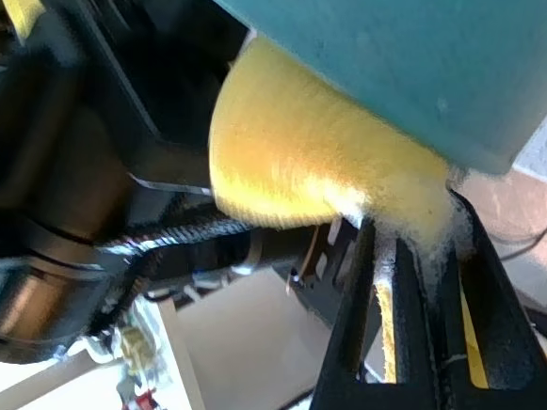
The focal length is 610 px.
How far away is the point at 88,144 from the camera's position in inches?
7.91

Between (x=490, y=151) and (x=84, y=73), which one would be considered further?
(x=84, y=73)

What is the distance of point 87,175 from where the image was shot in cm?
20.5

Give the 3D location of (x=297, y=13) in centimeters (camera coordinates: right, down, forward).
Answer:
(0.5, -3.5, 11.2)

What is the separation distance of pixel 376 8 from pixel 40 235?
14.8cm

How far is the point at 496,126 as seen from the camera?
0.124 metres

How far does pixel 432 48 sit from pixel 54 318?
182mm

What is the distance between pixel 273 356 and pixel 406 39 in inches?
75.39

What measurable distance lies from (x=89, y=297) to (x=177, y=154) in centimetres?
9.4

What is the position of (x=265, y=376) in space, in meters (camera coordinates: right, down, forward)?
(-0.019, 0.538, 1.900)

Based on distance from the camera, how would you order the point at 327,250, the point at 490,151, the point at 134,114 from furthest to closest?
the point at 327,250, the point at 134,114, the point at 490,151

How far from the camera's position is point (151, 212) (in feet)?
0.710

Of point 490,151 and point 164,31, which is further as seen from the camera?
point 164,31

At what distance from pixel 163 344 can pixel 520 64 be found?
1.503 m

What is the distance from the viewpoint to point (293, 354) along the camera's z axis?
6.450 feet

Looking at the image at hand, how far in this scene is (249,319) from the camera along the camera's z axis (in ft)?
6.791

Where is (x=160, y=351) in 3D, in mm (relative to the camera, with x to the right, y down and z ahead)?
(-279, 372, 1575)

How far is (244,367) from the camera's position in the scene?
1917mm

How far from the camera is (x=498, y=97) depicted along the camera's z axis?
12.0cm

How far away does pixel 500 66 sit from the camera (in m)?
0.117

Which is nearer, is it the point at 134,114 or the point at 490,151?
the point at 490,151

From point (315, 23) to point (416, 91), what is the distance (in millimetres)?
23

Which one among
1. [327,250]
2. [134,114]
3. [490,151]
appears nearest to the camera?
[490,151]
